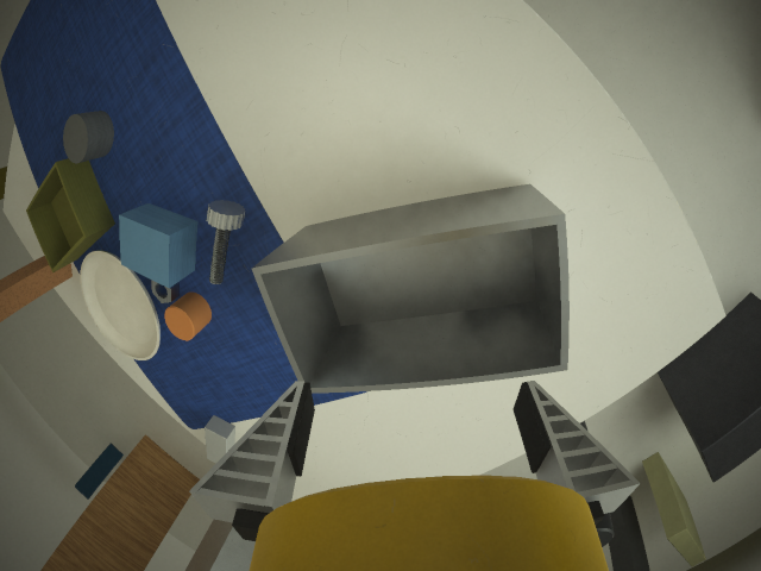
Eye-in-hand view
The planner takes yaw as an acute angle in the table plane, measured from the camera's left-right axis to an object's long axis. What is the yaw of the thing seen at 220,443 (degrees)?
Roughly 72 degrees.
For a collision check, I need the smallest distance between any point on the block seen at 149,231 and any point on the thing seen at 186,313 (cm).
Roughly 2.3 centimeters.
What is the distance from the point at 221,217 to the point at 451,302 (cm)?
Roughly 17.5 centimeters.
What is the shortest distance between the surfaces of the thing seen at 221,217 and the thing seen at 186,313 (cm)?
Roughly 3.7 centimeters.
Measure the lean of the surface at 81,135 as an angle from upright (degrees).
Roughly 89 degrees.
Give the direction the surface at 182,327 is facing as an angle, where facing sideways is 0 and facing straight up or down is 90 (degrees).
Roughly 90 degrees.
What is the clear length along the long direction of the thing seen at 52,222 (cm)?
Roughly 10.4 centimeters.
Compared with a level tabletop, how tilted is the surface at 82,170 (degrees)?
Roughly 90 degrees.
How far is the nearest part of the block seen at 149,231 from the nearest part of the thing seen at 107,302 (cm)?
Roughly 2.6 centimeters.
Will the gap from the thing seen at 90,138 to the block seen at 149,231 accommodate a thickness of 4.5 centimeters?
Yes.
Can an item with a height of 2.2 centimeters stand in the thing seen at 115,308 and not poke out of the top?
No.
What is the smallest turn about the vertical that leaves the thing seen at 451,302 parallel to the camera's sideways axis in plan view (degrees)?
Roughly 14 degrees.
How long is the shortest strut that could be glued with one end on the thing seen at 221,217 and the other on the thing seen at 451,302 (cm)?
Roughly 4.5 centimeters.
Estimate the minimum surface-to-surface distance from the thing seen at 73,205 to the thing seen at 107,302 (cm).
Roughly 0.8 centimeters.
